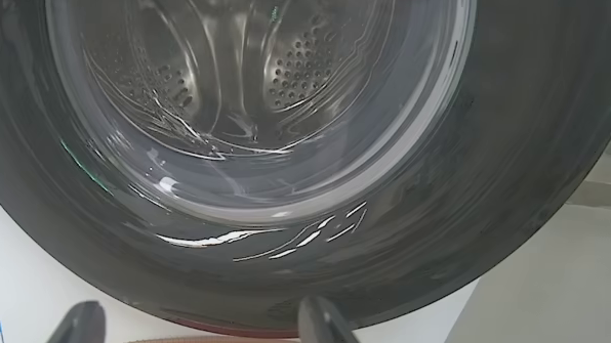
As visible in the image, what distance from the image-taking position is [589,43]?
40.9cm

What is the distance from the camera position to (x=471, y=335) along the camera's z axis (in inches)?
36.88

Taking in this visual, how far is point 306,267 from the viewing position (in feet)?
1.517

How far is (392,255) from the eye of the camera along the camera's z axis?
0.472 meters

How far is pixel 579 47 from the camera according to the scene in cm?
41.6

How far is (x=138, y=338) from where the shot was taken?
0.531 m

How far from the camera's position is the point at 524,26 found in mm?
432

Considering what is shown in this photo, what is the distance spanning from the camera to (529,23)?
430mm

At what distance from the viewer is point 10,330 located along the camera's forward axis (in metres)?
0.475
